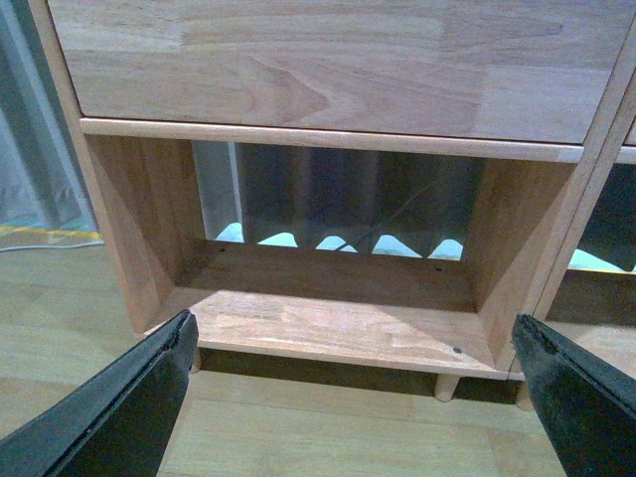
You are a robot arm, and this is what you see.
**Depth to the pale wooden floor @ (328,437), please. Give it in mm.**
That's 665 millimeters.

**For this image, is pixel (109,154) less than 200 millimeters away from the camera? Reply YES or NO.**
NO.

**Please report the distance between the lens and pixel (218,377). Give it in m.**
Roughly 0.782 meters from the viewpoint.

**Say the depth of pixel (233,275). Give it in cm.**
It's roughly 79.5 centimeters from the lens.

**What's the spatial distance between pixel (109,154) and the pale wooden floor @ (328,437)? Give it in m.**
Close to 0.548 meters.

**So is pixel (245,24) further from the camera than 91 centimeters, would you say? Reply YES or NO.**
NO.

